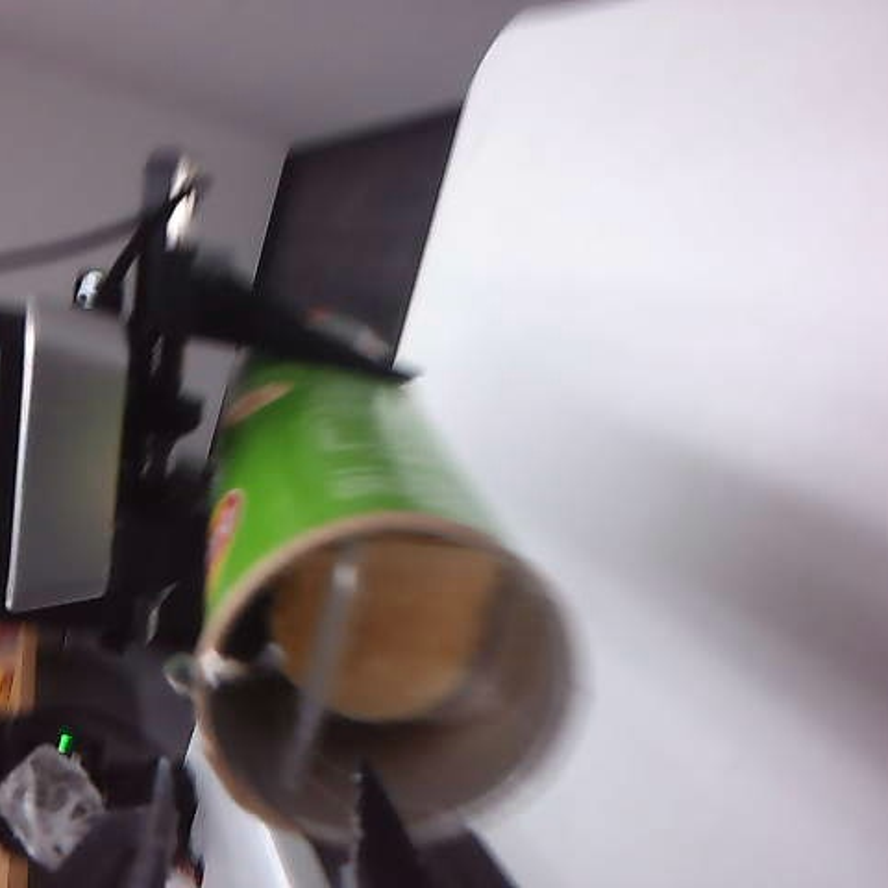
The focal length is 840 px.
Question: The tub at pixel (x=380, y=685) sits on which side of the fingers, left or right?
Answer: The tub at pixel (x=380, y=685)? right.

Question: The chips at pixel (x=409, y=641) sits on which side of the fingers, left or right?
Answer: The chips at pixel (x=409, y=641)? right.

Question: How far in the gripper's pointing direction does the chips at pixel (x=409, y=641) lie beyond the fingertips?
Answer: The chips at pixel (x=409, y=641): 5.9cm.

